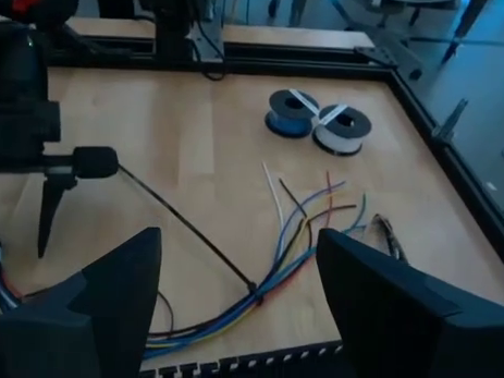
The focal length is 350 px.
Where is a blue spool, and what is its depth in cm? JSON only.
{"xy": [289, 117], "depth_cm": 45.9}
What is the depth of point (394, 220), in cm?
39.9
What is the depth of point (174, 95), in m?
0.527
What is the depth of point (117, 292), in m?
0.068
